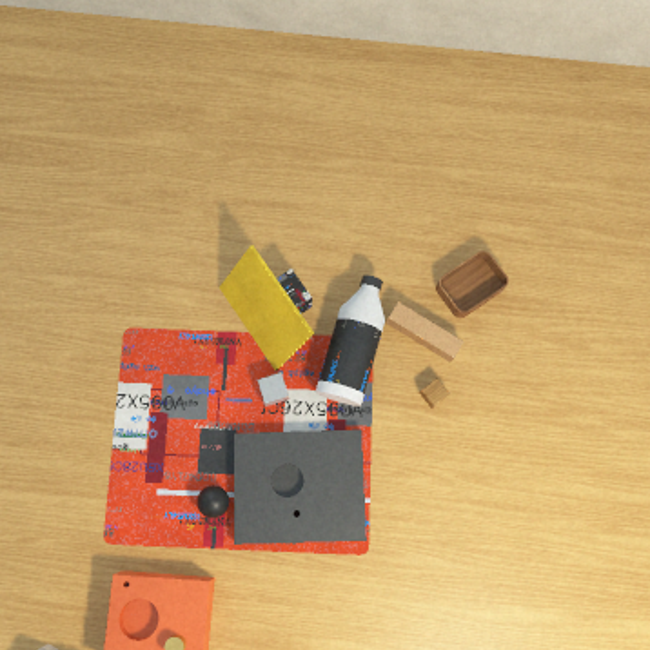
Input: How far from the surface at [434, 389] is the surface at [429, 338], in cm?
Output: 7.0 centimeters.
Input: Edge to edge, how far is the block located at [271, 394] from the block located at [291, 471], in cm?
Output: 3.7 centimeters.
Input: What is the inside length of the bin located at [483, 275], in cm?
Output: 8.2 centimeters.
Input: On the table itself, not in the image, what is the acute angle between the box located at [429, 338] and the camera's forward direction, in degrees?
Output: 60 deg.
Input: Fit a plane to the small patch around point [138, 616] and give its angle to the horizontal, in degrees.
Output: 0 deg.
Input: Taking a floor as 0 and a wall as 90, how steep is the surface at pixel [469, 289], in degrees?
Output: 0 deg.
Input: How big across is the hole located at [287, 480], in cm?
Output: 4.4 centimeters.
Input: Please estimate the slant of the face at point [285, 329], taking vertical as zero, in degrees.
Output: 36 deg.
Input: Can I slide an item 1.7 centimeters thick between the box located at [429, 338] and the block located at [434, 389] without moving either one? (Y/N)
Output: Y.
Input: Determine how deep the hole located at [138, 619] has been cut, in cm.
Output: 1.9 centimeters.
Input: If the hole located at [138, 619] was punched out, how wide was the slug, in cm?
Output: 5.0 centimeters.
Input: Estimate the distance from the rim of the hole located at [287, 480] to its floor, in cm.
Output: 1.5 centimeters.
